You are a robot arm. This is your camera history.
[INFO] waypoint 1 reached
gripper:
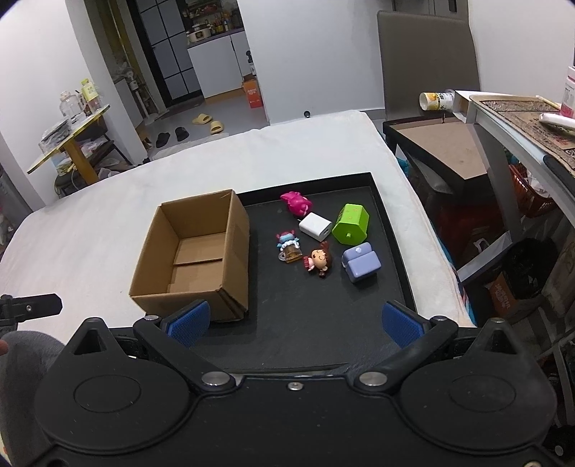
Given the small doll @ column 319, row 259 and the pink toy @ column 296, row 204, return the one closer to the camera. Closer: the small doll
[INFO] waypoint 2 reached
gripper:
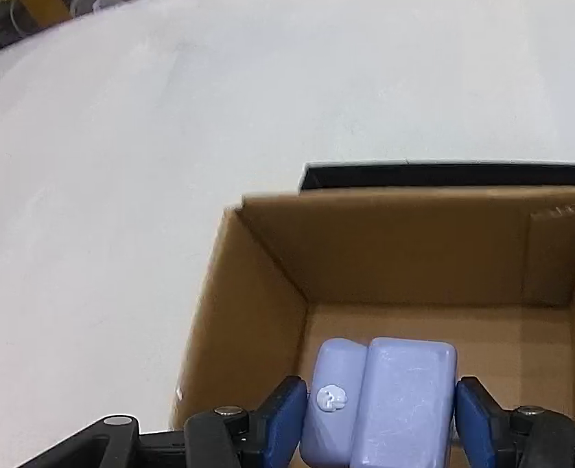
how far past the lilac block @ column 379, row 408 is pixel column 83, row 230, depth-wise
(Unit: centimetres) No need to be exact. It's 31 cm farther away.
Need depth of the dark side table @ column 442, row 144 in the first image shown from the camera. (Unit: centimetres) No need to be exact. Its depth is about 63 cm.
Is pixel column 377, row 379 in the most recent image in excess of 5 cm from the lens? yes
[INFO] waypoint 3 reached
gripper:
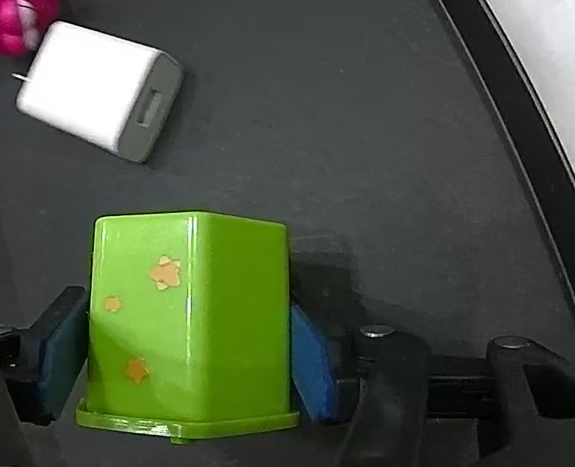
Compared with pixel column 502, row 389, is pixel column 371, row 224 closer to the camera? no
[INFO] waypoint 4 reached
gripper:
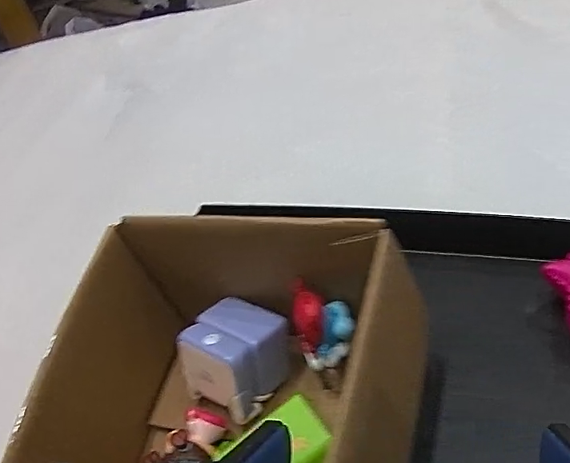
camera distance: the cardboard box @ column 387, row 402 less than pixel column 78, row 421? yes
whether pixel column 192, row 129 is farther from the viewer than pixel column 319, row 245 yes
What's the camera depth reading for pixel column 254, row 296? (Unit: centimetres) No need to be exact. Looks like 32 cm.
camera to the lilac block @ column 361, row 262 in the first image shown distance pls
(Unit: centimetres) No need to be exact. It's 37 cm away.
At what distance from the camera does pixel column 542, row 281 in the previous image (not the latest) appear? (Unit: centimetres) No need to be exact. I'd estimate 17 cm.
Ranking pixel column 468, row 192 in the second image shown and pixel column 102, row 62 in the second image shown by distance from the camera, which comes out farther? Pixel column 102, row 62 in the second image shown lies farther out.
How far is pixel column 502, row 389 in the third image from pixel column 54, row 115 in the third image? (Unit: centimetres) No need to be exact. The distance is about 17 cm.
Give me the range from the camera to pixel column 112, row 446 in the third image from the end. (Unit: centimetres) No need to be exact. Roughly 8 cm.
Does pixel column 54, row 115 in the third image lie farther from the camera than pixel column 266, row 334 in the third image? yes
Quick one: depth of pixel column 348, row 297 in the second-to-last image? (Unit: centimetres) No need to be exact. Looks like 19 cm.
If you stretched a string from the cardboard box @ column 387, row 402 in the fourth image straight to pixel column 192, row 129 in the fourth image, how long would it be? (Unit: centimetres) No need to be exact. Around 38 cm, point to point.
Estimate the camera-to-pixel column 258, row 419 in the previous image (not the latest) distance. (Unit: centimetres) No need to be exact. It's 13 cm away.
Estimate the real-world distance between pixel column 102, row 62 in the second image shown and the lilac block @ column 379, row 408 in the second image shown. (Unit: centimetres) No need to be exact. Straight line: 62 cm.
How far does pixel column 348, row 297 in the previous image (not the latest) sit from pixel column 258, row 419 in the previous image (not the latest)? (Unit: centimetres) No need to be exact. Approximately 7 cm.
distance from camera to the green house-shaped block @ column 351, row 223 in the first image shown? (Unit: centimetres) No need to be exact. Looks like 40 cm.
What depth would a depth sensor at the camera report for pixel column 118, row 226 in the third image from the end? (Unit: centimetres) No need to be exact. It's about 41 cm away.
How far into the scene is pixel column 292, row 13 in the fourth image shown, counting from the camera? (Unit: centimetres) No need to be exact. The depth is 66 cm.
